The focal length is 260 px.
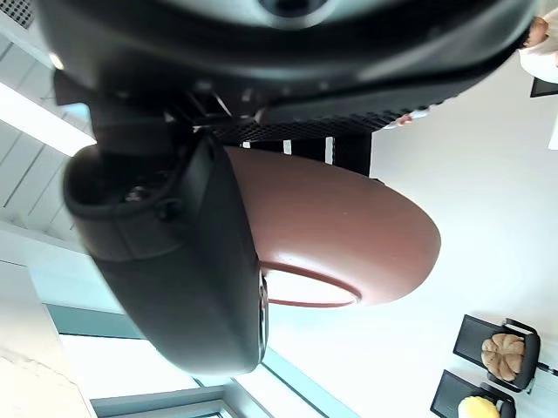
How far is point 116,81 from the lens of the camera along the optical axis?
0.047 m

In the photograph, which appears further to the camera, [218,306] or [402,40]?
[218,306]

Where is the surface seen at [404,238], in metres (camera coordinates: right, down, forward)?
(0.041, 0.008, 0.089)

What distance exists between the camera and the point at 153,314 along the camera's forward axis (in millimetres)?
65

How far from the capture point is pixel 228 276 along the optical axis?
6.6 centimetres

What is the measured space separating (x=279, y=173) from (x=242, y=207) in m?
0.017

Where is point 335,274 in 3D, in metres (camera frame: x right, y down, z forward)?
(0.017, 0.020, 0.086)

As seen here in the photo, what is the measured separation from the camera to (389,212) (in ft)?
0.287

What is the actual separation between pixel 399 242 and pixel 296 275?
3.6 cm

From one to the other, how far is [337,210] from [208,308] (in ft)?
0.151

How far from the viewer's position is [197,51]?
0.043 m

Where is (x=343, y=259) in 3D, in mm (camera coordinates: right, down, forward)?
(19, 15, 84)

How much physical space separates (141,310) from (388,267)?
0.073 meters

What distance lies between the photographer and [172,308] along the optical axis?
6.4cm

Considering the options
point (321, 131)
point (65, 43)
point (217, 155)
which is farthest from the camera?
point (321, 131)

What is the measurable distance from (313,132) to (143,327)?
2.92 inches

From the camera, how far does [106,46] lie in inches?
1.65

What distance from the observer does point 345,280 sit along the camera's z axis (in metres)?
0.088

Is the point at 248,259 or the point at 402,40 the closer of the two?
the point at 402,40

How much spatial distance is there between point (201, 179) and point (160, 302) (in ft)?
0.101

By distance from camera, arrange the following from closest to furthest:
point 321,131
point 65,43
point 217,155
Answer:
point 65,43 → point 217,155 → point 321,131

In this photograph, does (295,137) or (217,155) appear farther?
(295,137)

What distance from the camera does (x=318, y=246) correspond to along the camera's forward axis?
82mm
